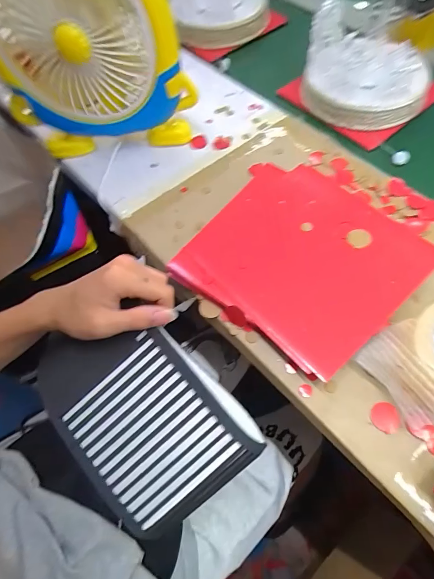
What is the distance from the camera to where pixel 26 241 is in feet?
2.376

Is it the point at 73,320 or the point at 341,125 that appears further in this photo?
the point at 341,125

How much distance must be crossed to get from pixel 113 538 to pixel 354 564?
0.428m

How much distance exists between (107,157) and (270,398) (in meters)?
0.526

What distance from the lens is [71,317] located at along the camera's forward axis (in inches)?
11.64

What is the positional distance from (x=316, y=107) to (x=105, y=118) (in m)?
0.342

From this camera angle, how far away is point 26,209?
2.348 feet

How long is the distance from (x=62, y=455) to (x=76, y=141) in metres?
0.483

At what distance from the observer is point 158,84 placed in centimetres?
49.1

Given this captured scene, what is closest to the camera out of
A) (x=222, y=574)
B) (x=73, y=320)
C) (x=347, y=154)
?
(x=73, y=320)

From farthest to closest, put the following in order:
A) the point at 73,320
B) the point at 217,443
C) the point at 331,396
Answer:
the point at 331,396
the point at 73,320
the point at 217,443

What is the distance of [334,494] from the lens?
84.9cm

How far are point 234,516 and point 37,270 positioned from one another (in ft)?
1.523

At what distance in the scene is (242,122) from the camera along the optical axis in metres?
0.587

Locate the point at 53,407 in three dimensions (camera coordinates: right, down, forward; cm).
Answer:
(-14.4, 10.8, 30.6)

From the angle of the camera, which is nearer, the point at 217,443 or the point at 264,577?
the point at 217,443

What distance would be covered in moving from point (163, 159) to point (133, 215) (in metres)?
0.130

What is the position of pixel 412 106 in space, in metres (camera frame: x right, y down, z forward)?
(0.325, -0.296, 0.508)

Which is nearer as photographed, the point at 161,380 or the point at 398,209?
the point at 161,380

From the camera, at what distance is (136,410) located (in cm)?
28.8

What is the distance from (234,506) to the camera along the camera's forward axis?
1.437ft

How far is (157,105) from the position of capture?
0.516 metres

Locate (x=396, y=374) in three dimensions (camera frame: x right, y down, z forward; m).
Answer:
(0.176, 0.084, 0.291)
